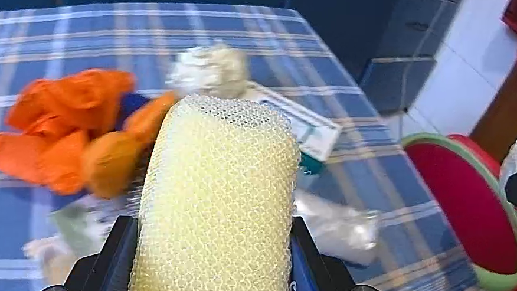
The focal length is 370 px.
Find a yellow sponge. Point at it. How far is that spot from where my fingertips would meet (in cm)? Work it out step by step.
Where the fingertips would meet: at (212, 225), depth: about 13.1 cm
Yellow sponge: at (209, 277), depth: about 9.7 cm
Ahead = object depth - fingertip depth = 9.7 - 13.1 = -3.4 cm
Right of the fingertips: about -0.1 cm
Down from the fingertips: about 0.7 cm
Distance = sqrt(ahead^2 + right^2 + down^2) = sqrt((-3.4)^2 + (-0.1)^2 + 0.7^2) = 3.5 cm
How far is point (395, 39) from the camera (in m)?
0.990
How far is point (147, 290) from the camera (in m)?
0.096
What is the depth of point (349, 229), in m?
0.209
